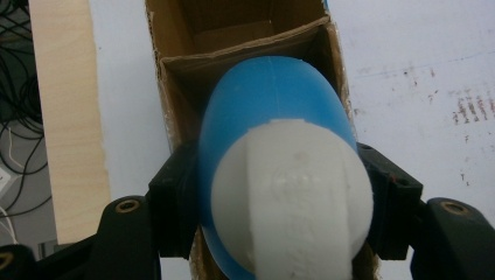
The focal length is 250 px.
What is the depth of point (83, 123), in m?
0.324
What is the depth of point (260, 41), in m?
0.137
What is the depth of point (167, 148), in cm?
30.2
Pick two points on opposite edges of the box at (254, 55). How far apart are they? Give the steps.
True size ≈ 10.0 cm
Opposite edges: (157, 74), (338, 40)
Size in the image = sqrt((338 - 157)^2 + (74 - 40)^2) = 184 px
